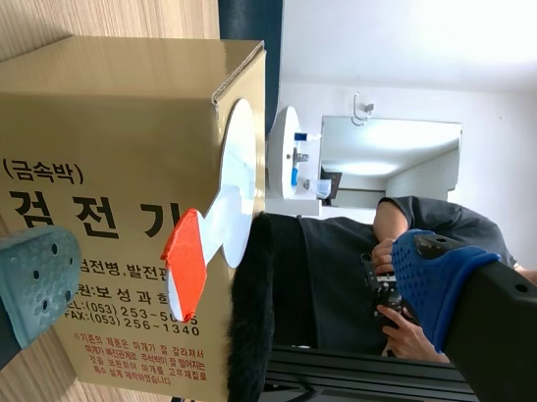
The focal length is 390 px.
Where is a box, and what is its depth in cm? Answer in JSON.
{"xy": [94, 134], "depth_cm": 13.8}
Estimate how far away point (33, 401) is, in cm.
20.9
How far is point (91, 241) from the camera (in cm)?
17.1
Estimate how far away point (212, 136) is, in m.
0.131
